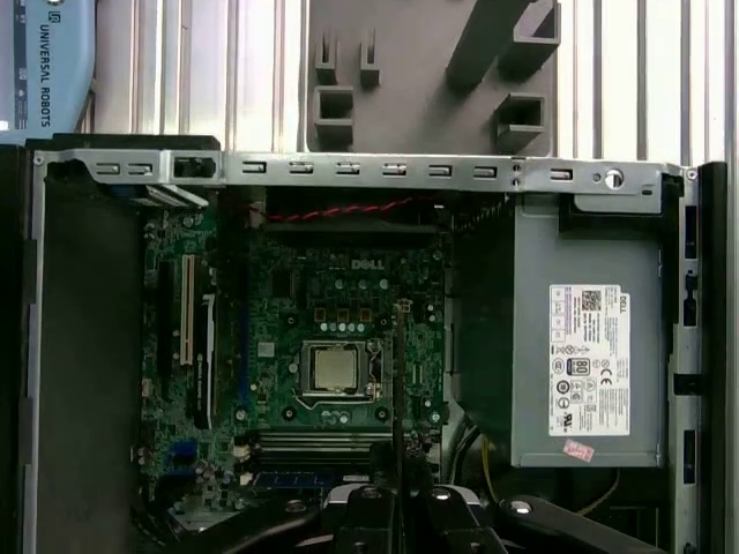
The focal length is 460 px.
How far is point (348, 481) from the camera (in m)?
0.36
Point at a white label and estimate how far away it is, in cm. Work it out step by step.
Location: (589, 314)
Endpoints: (589, 285), (589, 435)
Apparent size = 435 - 285 = 150 px
Real size: about 7.7 cm
Depth = focal length * real size / apparent size = 460 * 7.7 / 150 = 23.6 cm
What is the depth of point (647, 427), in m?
0.23
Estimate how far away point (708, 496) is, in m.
0.22
